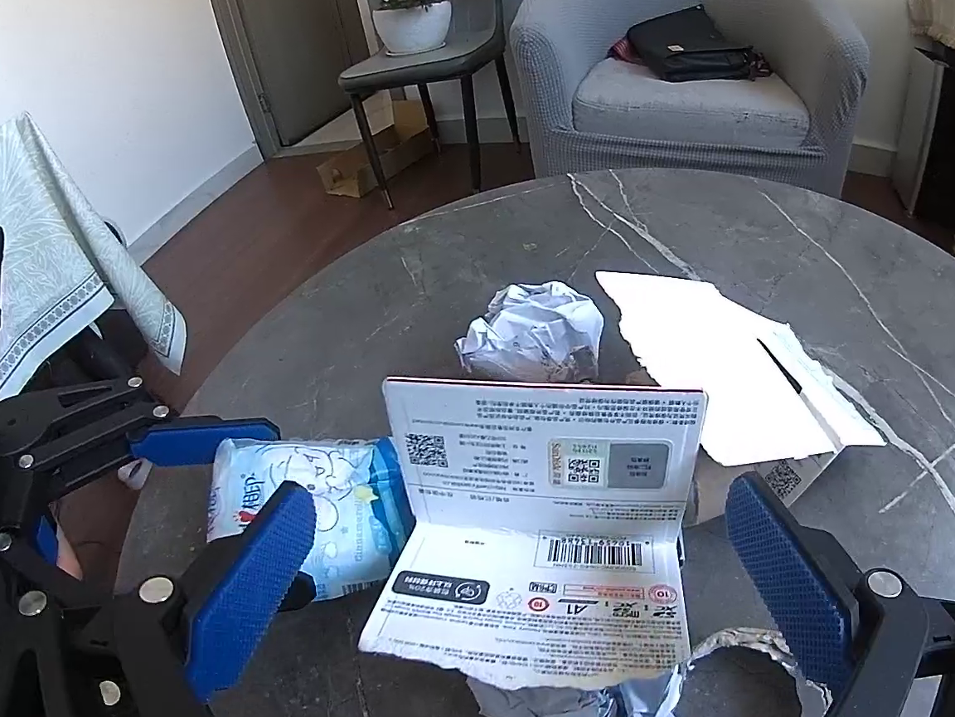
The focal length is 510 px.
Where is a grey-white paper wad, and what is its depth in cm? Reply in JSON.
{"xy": [535, 332], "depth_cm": 18.4}
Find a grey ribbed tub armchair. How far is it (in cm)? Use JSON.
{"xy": [600, 111], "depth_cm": 92.3}
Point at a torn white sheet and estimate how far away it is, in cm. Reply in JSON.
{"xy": [535, 572], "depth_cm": 12.0}
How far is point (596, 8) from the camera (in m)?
1.050
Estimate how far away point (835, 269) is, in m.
0.236
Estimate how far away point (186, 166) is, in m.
1.742
